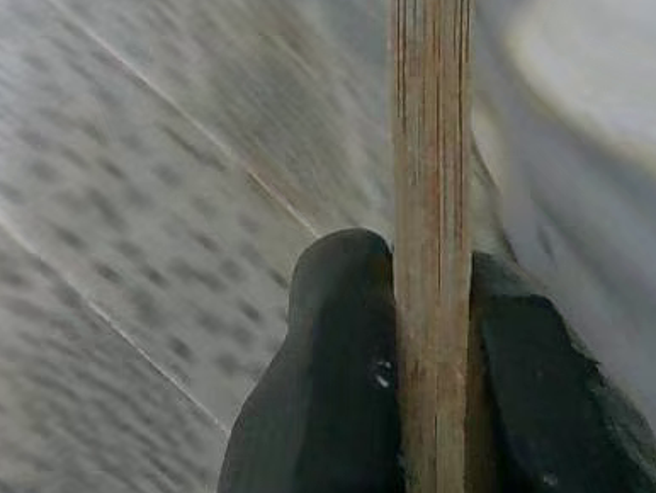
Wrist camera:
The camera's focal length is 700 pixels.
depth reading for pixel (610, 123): 28.2 centimetres.
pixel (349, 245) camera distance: 8.6 centimetres.
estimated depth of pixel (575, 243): 29.8 centimetres.
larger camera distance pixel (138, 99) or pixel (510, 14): Pixel (510, 14).
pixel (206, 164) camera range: 28.3 centimetres.
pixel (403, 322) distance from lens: 7.3 centimetres.
